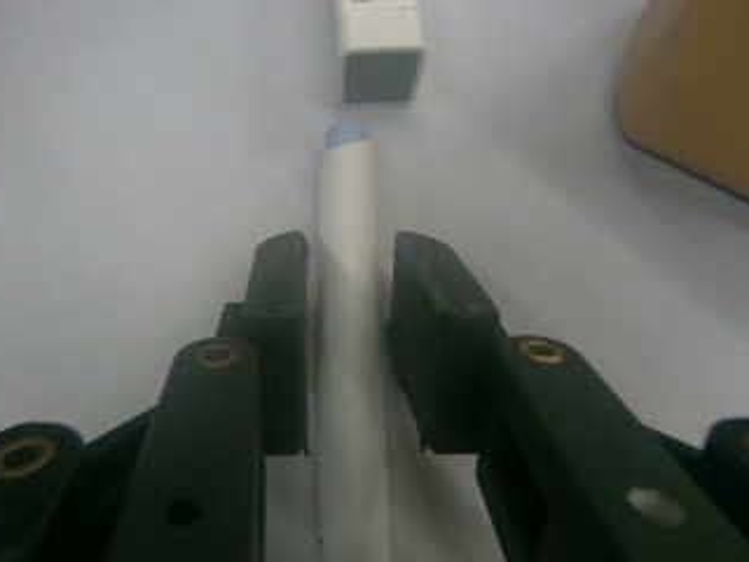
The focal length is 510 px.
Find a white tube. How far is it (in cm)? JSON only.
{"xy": [352, 471], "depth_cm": 8.1}
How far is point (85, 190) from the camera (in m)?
0.121
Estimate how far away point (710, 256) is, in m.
0.113
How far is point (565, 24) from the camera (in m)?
0.140
